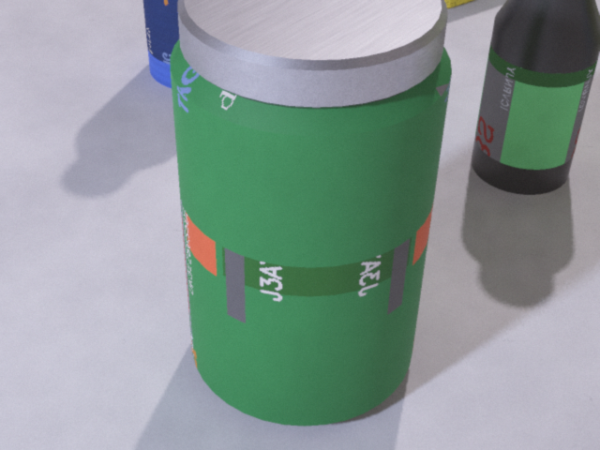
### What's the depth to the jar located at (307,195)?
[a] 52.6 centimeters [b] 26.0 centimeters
[b] 26.0 centimeters

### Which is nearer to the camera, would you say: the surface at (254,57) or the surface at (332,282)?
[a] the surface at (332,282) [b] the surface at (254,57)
[b] the surface at (254,57)

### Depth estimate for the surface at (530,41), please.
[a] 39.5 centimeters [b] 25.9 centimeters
[a] 39.5 centimeters

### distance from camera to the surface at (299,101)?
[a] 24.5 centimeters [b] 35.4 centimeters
[a] 24.5 centimeters

